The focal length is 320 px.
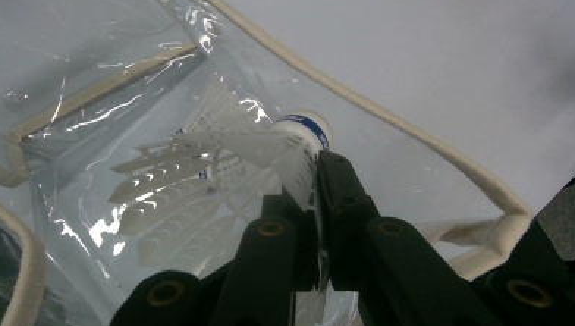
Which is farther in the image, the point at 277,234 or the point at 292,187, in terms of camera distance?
the point at 292,187

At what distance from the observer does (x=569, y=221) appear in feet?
4.02

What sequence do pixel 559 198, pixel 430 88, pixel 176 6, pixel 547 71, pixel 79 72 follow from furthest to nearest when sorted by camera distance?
pixel 559 198 → pixel 547 71 → pixel 430 88 → pixel 176 6 → pixel 79 72

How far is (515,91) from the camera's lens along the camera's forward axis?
16.07 inches

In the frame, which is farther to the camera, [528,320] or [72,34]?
[72,34]

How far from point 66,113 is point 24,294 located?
22.8 cm

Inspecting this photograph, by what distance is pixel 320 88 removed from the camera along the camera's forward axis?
34.3 centimetres

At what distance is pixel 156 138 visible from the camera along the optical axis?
29.2cm

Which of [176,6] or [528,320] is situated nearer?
[528,320]

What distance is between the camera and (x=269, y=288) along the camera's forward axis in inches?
2.17

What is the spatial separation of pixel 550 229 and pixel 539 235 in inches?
34.61

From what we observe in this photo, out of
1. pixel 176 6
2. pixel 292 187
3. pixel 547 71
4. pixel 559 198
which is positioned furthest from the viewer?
pixel 559 198

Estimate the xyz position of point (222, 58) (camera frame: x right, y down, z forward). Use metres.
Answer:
(-0.066, -0.107, 0.320)

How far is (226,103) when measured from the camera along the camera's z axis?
0.31 metres

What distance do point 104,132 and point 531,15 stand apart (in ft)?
1.81

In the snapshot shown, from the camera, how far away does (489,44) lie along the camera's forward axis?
16.19 inches

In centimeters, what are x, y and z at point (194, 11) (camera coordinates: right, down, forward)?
(-9.5, -15.6, 32.1)

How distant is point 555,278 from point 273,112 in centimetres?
54.9

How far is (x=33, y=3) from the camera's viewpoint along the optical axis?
11.17 inches

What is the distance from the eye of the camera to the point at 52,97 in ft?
0.89

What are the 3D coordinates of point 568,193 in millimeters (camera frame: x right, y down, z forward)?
(1089, 116, 1245)

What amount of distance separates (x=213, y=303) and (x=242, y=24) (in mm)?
318

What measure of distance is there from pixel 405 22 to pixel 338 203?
378mm
